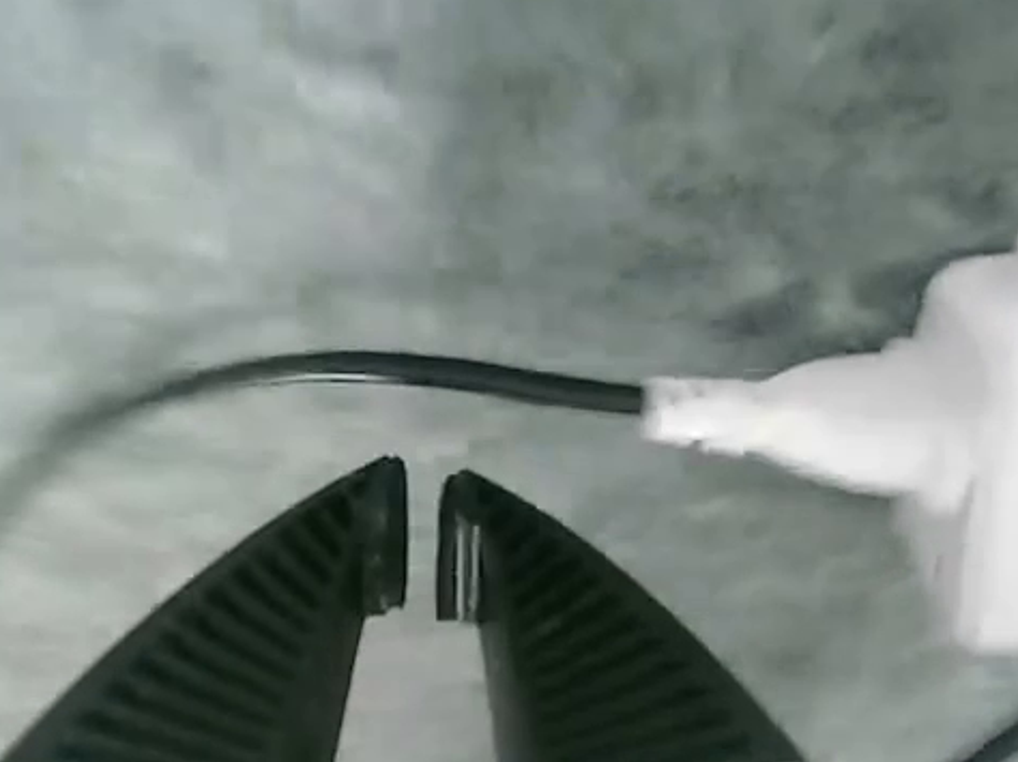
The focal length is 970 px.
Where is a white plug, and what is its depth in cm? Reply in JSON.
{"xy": [1006, 421], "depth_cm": 11.5}
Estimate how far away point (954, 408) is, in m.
0.121
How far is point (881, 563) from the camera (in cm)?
16.2
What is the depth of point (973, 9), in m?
0.112
